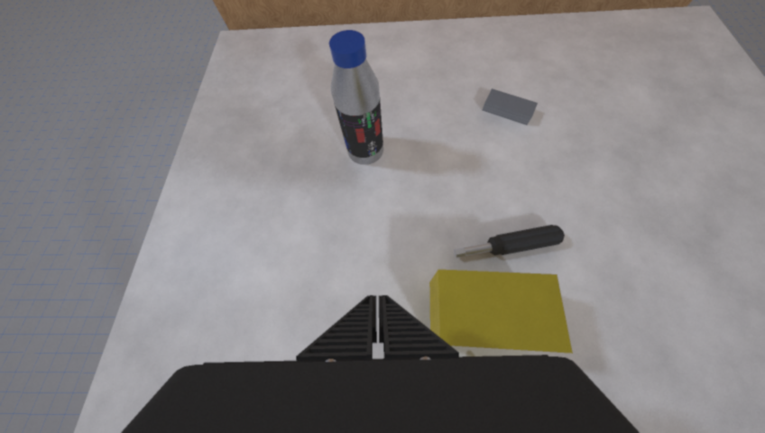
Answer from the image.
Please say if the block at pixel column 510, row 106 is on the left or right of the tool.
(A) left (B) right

B

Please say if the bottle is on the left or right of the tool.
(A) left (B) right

A

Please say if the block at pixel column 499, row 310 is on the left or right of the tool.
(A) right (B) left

A

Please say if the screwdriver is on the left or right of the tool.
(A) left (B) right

B

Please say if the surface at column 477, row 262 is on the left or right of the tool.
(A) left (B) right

B

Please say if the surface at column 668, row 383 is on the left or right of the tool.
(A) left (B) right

B

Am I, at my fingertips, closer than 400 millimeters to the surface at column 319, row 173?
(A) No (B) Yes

B

